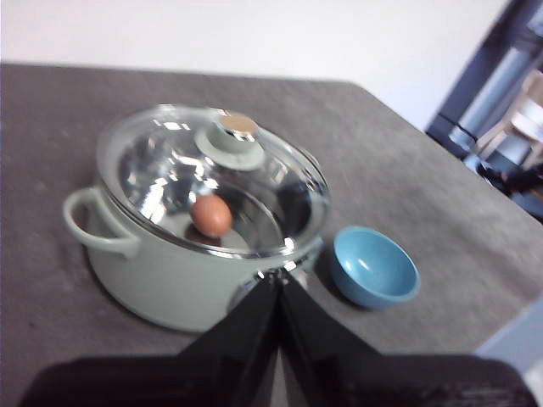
Question: Depth reading at the egg at <211, 215>?
Answer: 42.1 cm.

Question: Please tell me the depth of the spot at pixel <180, 47> as seen from the camera.
Answer: 83.5 cm.

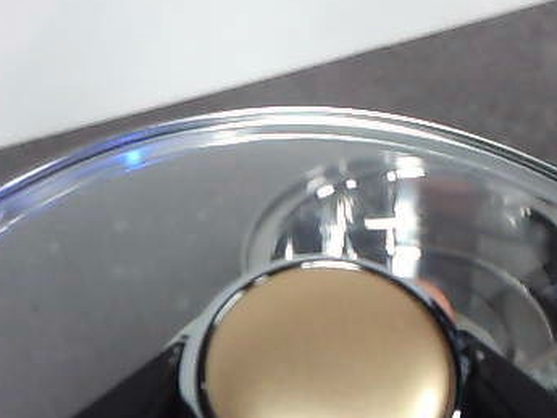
Question: Depth reading at the steamer at <443, 259>?
Answer: 19.0 cm.

Question: Please tell me the depth of the spot at pixel <412, 63> as seen from the camera.
Answer: 92.5 cm.

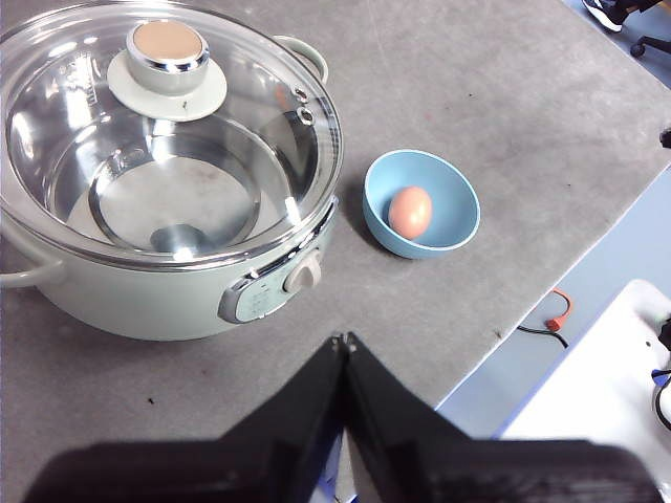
Question: Depth reading at the grey table at <587, 147>?
Answer: 64.6 cm.

Question: Please tell me the depth of the spot at pixel <194, 104> as seen from the camera.
Answer: 29.8 cm.

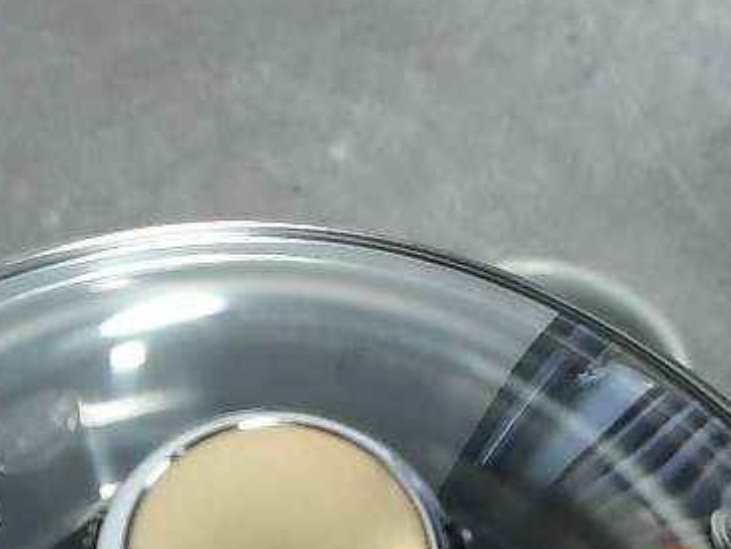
Question: Depth reading at the spot at pixel <502, 112>?
Answer: 51.9 cm.

Question: Please tell me the depth of the spot at pixel <670, 396> as seen from the camera.
Answer: 18.5 cm.

